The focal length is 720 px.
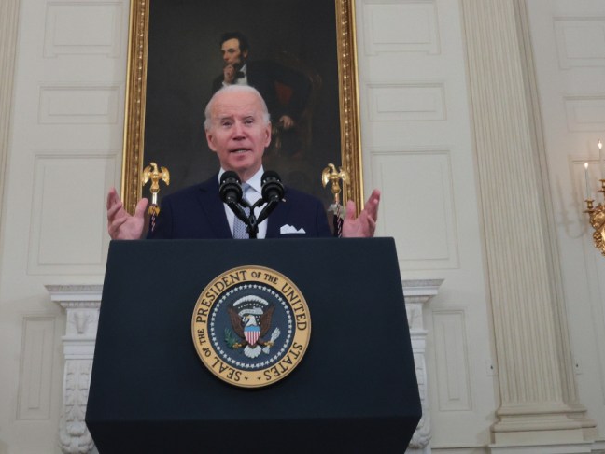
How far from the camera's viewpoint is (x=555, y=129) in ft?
17.9

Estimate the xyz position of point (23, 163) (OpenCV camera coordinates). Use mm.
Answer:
(-1970, -446, 5053)

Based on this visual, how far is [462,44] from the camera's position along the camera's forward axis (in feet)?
18.1

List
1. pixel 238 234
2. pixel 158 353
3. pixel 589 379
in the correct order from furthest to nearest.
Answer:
1. pixel 589 379
2. pixel 238 234
3. pixel 158 353

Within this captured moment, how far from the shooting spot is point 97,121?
5.19 metres

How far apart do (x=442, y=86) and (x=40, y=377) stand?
11.5 ft

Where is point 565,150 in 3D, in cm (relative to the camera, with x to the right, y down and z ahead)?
(195, -57, 540)

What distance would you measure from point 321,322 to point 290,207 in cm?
125

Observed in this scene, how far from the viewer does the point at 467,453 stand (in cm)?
472

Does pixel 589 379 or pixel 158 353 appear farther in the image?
pixel 589 379

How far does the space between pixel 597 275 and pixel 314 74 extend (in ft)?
8.20

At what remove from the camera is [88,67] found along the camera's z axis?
17.4 ft

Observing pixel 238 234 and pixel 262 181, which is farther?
pixel 238 234

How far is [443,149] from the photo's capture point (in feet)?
17.2

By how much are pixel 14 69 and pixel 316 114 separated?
2233mm

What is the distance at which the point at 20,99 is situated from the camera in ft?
17.0

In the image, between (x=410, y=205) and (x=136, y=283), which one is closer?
(x=136, y=283)

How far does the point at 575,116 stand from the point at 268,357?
4.51 meters

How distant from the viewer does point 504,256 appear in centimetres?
502

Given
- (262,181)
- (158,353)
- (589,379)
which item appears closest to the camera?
(158,353)

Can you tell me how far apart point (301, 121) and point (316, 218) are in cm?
228

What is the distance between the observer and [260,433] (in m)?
1.64

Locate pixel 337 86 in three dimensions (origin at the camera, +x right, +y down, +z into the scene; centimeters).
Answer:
(26, -103, 530)
